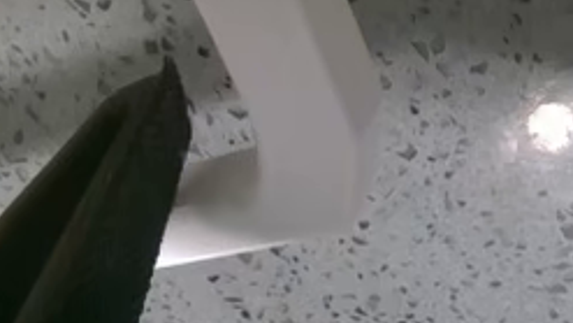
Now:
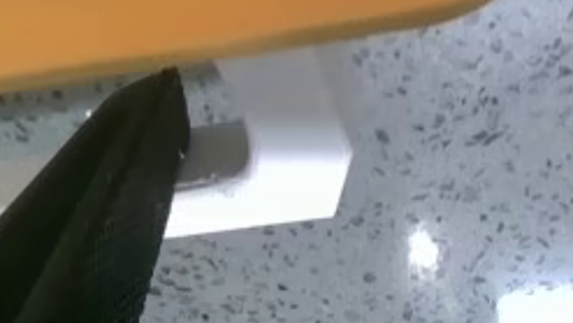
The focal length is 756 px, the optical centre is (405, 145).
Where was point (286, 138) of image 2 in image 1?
moved
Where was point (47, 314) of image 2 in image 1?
on the gripper
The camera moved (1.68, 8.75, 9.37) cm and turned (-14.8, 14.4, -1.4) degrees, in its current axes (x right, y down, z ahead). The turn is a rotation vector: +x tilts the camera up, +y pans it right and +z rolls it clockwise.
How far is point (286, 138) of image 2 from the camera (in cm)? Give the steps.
In image 1: it moved, so can't triangulate
Depth ≈ 11.3 cm
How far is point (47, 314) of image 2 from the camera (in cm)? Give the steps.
In image 1: it moves with the camera, so can't triangulate
Depth ≈ 7.8 cm
